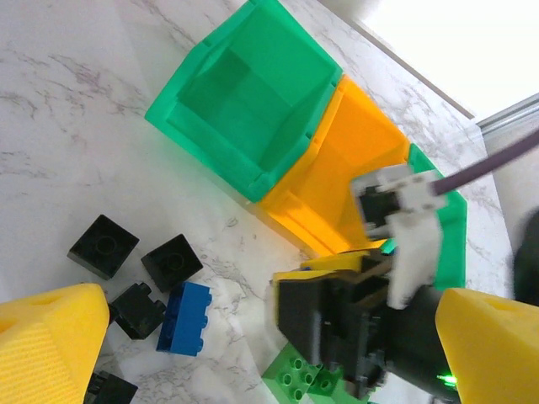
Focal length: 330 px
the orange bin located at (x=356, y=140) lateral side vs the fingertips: right
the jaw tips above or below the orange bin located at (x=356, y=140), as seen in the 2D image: below
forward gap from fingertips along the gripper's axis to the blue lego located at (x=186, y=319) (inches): 3
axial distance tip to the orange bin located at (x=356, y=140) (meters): 0.33
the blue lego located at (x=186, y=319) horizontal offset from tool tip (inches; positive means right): -2
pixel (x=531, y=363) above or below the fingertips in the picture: below
